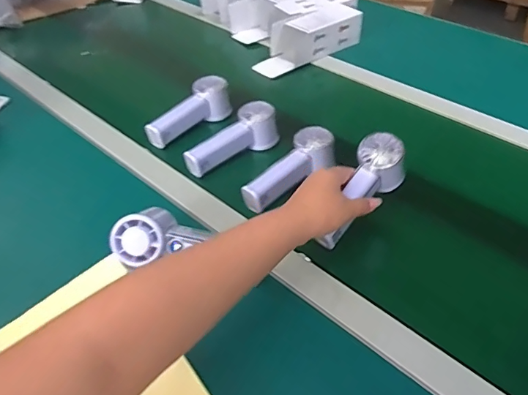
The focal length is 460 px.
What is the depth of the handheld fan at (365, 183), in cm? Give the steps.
Edge pixels: (385, 132), (332, 249)
Actual size ≈ 15.7 cm
Size in pixels = sqrt((385 - 332)^2 + (249 - 132)^2) = 128 px
Distance from the camera = focal length * actual size / size in pixels = 460 * 15.7 / 128 = 56.4 cm
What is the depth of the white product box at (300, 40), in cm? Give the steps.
Edge pixels: (252, 67), (362, 20)
Actual size ≈ 25.5 cm
Size in pixels = sqrt((362 - 252)^2 + (67 - 20)^2) = 120 px
Distance from the camera = focal length * actual size / size in pixels = 460 * 25.5 / 120 = 97.8 cm
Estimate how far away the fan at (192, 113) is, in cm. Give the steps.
Edge pixels: (144, 131), (228, 91)
Actual size ≈ 15.2 cm
Size in pixels = sqrt((228 - 144)^2 + (131 - 91)^2) = 93 px
Distance from the camera = focal length * actual size / size in pixels = 460 * 15.2 / 93 = 75.2 cm
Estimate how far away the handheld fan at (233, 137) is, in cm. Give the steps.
Edge pixels: (182, 156), (276, 117)
Actual size ≈ 15.3 cm
Size in pixels = sqrt((276 - 182)^2 + (156 - 117)^2) = 102 px
Distance from the camera = focal length * actual size / size in pixels = 460 * 15.3 / 102 = 69.0 cm
